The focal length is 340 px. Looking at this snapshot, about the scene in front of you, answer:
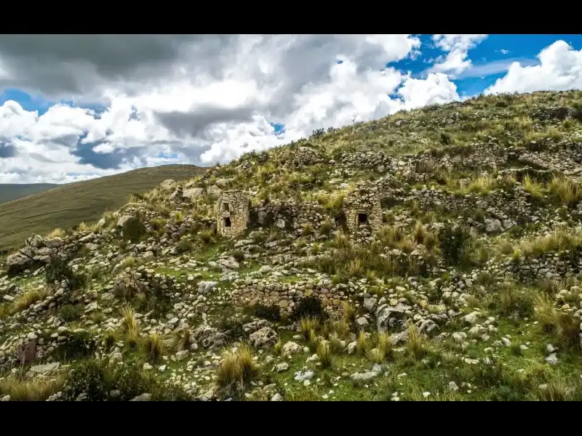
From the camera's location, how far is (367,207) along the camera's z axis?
446 inches

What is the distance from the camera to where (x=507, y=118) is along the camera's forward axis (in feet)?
64.1

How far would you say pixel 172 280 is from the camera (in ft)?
28.8

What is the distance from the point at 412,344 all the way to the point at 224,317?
3.92 meters

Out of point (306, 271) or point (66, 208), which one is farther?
point (66, 208)

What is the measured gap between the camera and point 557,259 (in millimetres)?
7733

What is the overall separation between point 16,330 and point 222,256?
493 cm

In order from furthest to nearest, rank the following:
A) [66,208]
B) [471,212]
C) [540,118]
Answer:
[66,208]
[540,118]
[471,212]

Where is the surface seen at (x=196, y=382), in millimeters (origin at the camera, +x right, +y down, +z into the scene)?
(-1604, 2786, 5849)

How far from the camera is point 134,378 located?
550cm

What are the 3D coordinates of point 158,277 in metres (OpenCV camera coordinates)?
(-3.41, 1.52, 8.91)

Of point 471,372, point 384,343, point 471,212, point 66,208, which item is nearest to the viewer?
point 471,372

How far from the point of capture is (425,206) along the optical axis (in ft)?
39.8

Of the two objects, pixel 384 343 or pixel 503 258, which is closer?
pixel 384 343

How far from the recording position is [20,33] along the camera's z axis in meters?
1.65

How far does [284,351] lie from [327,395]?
61.6 inches

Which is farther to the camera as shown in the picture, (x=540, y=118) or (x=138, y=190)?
(x=138, y=190)

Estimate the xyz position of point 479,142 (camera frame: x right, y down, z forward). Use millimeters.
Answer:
(8505, -3404, 15419)

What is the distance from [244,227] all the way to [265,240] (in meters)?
1.00

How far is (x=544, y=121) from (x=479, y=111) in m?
4.20

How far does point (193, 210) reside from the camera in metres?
13.1

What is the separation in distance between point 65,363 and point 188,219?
5852mm

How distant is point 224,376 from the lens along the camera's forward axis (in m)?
5.63
